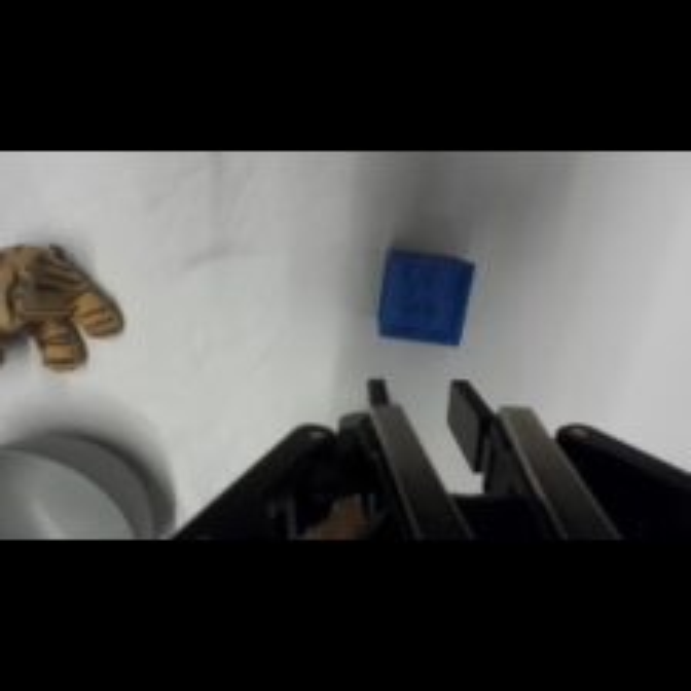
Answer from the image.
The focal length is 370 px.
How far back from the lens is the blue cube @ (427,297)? about 24.6 centimeters
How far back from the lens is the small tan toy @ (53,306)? about 27.1 centimeters
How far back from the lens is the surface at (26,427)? about 33.8 centimeters
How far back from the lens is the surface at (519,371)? about 30.1 centimeters
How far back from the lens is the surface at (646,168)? about 26.0 centimeters
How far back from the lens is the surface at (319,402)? about 31.7 centimeters
